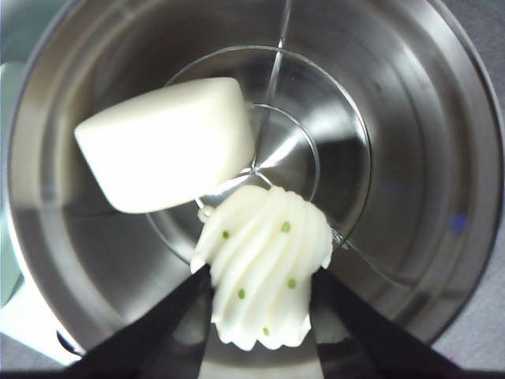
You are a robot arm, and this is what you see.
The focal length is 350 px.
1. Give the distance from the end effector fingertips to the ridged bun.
2 centimeters
